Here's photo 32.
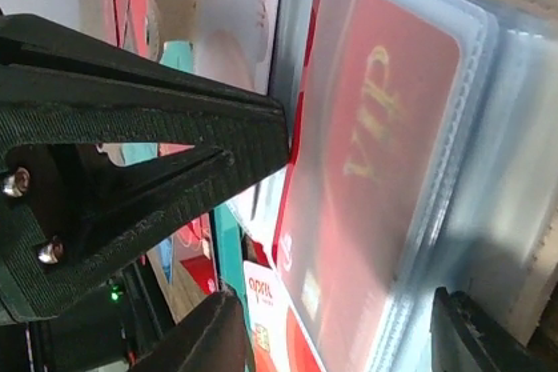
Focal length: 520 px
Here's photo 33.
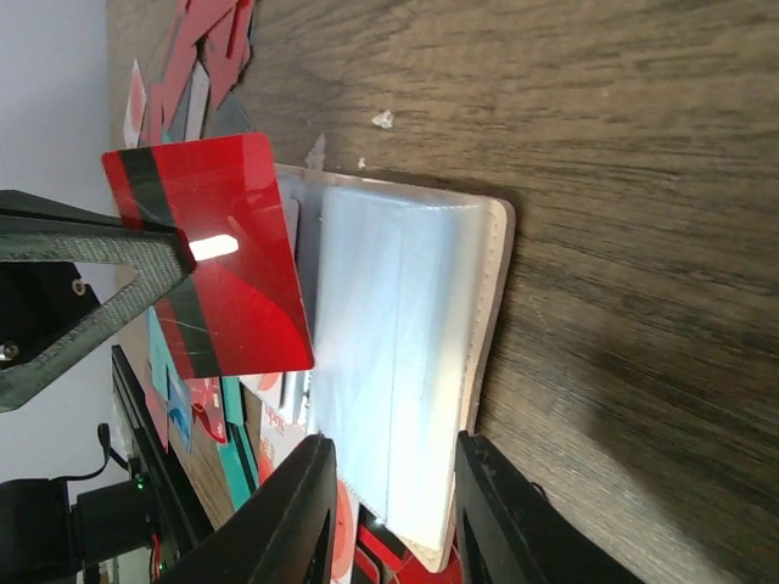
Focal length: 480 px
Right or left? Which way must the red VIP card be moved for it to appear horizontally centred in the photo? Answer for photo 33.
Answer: right
